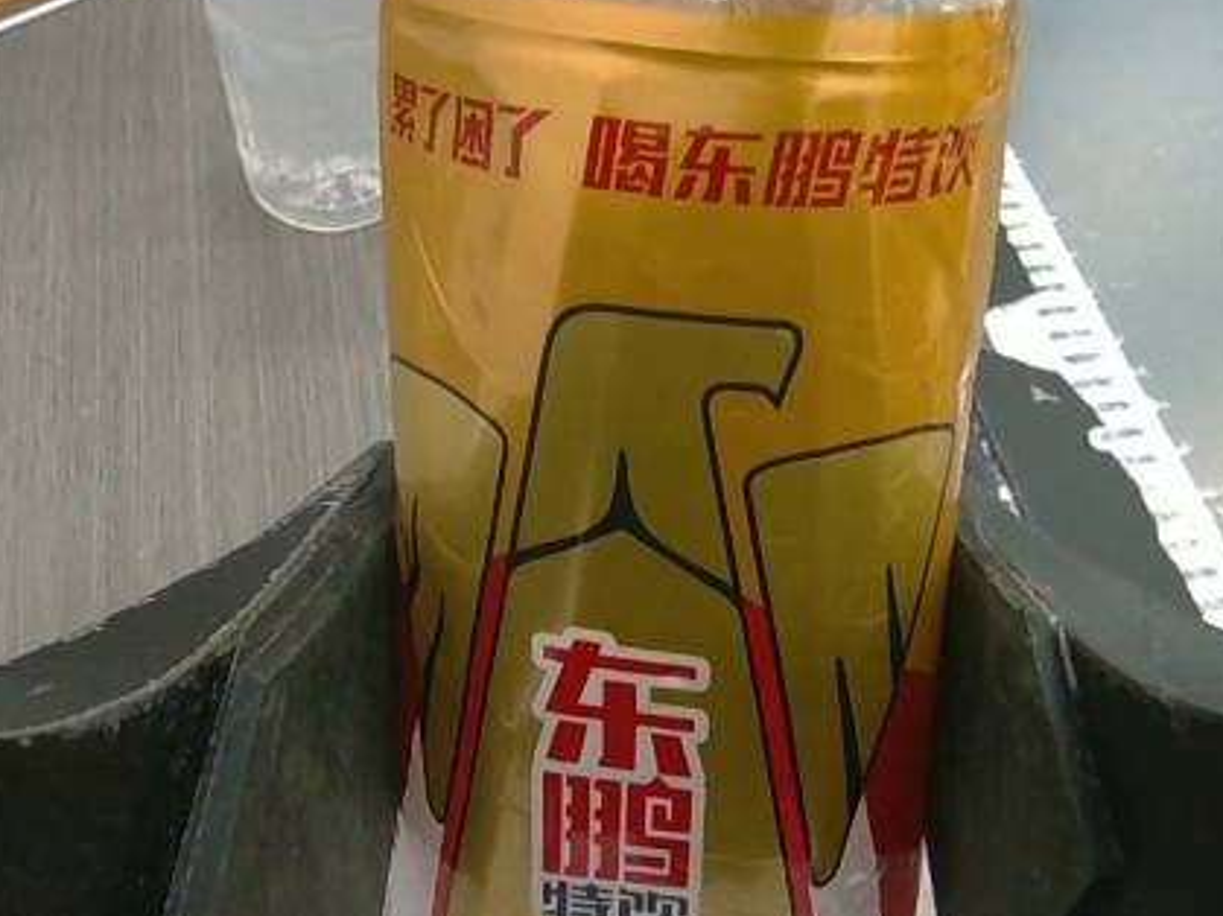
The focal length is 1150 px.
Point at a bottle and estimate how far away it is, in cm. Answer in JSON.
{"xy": [701, 10], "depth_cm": 8.2}
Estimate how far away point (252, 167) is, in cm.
40.2
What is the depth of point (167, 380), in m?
0.373
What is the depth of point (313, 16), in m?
0.338
